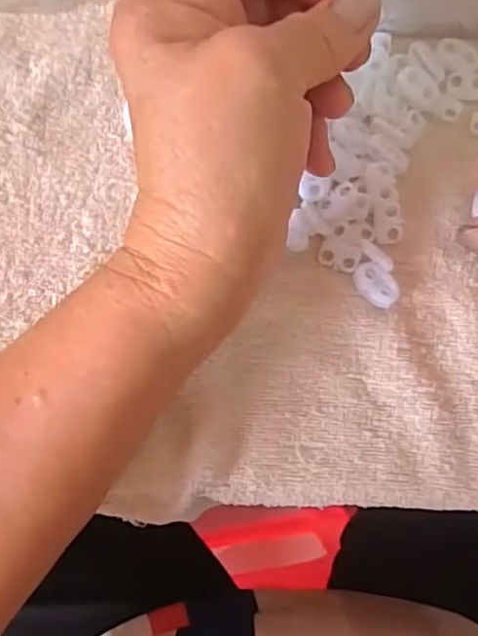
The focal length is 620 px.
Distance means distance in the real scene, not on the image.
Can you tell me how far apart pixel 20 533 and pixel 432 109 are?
259mm

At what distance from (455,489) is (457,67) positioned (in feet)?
0.653

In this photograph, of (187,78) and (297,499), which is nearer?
(187,78)

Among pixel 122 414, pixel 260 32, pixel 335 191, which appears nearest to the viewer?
pixel 260 32

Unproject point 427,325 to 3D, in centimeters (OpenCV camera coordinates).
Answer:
(8.4, 0.4, 28.0)

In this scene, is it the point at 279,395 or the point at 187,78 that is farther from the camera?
the point at 279,395

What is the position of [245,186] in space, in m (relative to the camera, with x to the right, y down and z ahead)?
(0.002, -0.038, 0.186)

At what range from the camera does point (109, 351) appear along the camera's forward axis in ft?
0.638

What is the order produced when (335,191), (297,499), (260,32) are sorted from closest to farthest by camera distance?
1. (260,32)
2. (297,499)
3. (335,191)

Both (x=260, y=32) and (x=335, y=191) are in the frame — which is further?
(x=335, y=191)

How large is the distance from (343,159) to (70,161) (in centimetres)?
12.8

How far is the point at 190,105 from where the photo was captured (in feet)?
0.602

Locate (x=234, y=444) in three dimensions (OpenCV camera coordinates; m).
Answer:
(-0.002, 0.054, 0.260)

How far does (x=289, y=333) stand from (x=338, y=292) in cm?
3.0

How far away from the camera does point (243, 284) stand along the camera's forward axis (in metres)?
0.203

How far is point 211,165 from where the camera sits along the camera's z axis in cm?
18.5

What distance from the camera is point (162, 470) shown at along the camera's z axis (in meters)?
0.260

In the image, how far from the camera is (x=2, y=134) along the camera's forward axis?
30.0 cm

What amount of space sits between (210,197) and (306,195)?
0.360 ft

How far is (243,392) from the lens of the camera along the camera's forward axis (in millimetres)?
267

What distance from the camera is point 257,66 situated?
17.8 cm

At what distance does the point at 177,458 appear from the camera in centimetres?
25.7

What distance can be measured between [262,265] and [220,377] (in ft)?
0.247
